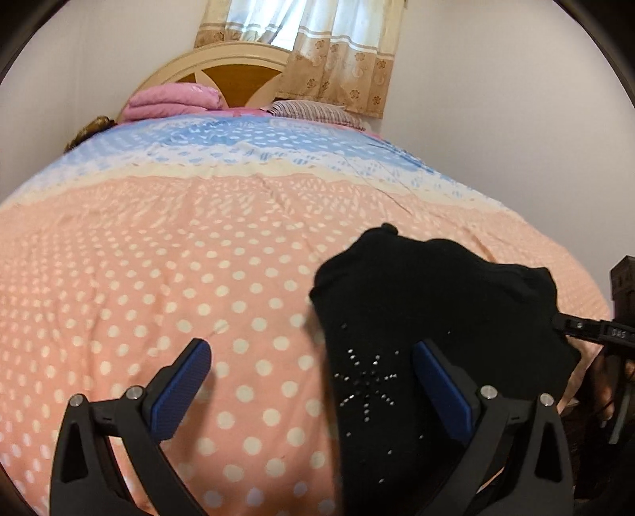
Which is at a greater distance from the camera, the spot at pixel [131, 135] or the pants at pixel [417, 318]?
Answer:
the spot at pixel [131, 135]
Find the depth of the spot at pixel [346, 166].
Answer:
about 523 millimetres
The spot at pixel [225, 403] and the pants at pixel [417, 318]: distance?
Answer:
about 128 millimetres
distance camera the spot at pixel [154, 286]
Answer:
about 173 millimetres
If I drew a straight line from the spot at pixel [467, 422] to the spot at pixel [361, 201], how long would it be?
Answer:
about 340 millimetres
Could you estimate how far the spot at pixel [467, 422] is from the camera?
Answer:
about 60 millimetres
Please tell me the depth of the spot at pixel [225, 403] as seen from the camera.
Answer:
about 116 millimetres
